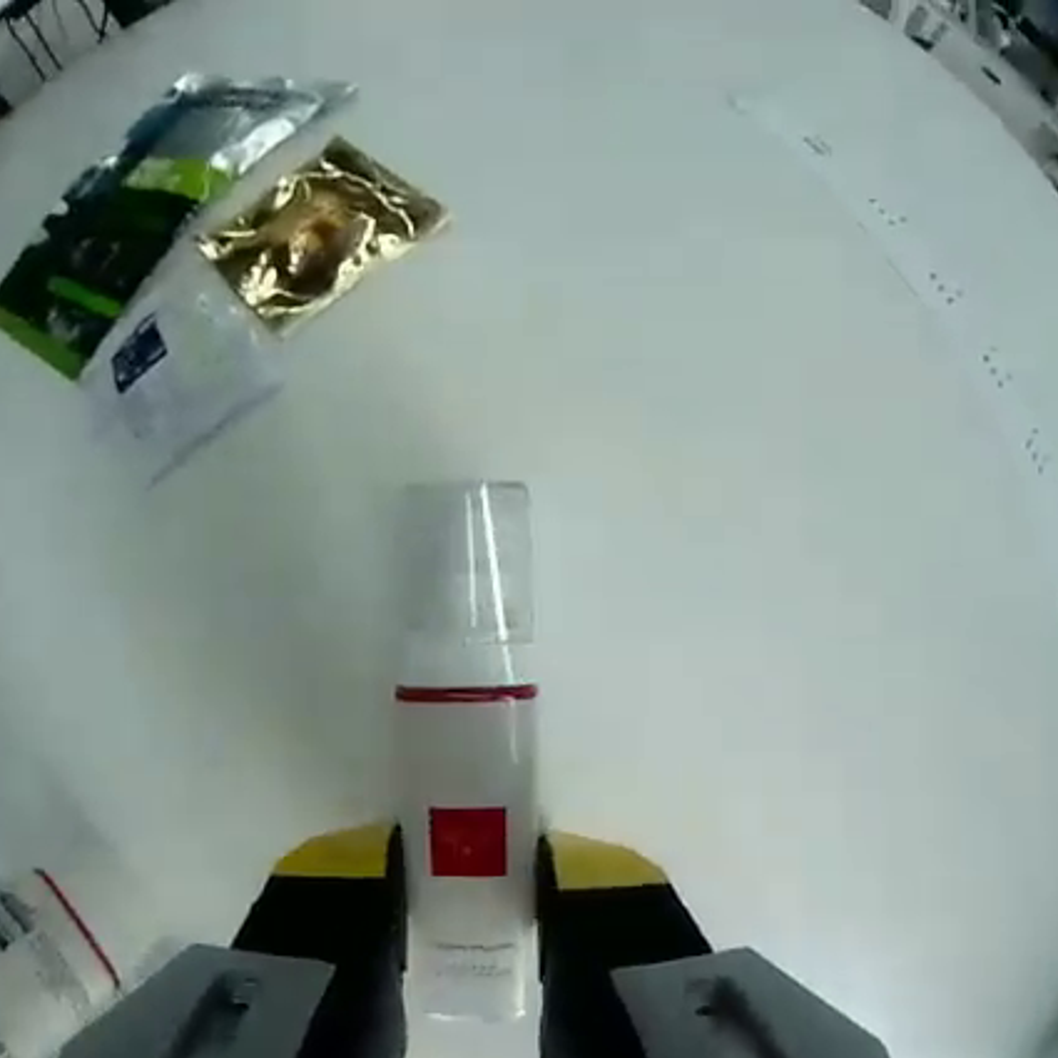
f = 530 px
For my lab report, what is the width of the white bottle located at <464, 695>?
2.8 cm
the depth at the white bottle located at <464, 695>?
10.1 cm
